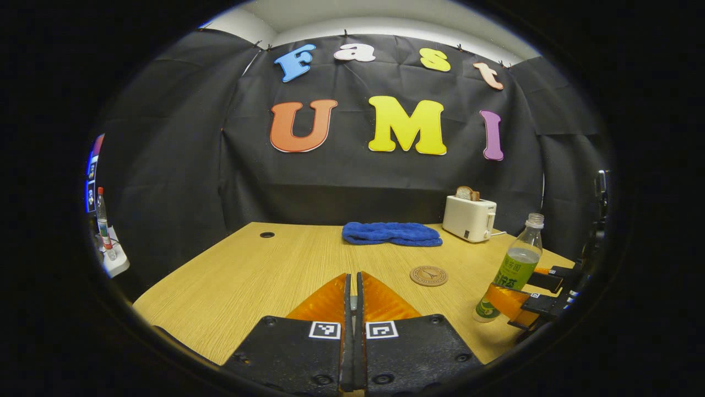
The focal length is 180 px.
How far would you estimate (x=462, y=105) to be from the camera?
59.4 centimetres

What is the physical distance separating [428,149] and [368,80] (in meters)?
0.453

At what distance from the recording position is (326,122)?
652 mm

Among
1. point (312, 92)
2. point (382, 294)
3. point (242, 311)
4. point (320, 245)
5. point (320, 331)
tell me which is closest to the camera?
point (320, 331)

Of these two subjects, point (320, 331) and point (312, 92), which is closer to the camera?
point (320, 331)

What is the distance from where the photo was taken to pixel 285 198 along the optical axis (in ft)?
2.256

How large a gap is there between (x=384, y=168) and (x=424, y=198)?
21.2 cm

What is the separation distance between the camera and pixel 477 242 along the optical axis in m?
0.477

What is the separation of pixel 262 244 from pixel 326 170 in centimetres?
38.6

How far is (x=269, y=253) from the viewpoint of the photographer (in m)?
0.430

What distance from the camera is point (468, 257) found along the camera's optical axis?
0.399 meters

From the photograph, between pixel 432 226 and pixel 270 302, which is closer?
pixel 270 302

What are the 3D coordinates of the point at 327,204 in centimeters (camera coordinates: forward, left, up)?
(68.6, 9.4, -0.9)

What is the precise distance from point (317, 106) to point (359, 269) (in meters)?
0.716

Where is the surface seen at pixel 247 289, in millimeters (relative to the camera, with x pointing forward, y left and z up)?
(260, 204, -193)

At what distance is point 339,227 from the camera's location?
2.257 ft

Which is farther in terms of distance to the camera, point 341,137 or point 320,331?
point 341,137

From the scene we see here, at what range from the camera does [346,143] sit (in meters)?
0.656

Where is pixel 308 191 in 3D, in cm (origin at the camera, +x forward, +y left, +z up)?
(67.7, 16.8, 5.0)

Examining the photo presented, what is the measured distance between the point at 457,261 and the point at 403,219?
1.087 feet

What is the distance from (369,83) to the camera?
62.3 centimetres

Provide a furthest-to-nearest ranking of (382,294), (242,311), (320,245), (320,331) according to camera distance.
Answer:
1. (320,245)
2. (242,311)
3. (382,294)
4. (320,331)

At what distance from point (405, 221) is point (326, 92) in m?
0.732
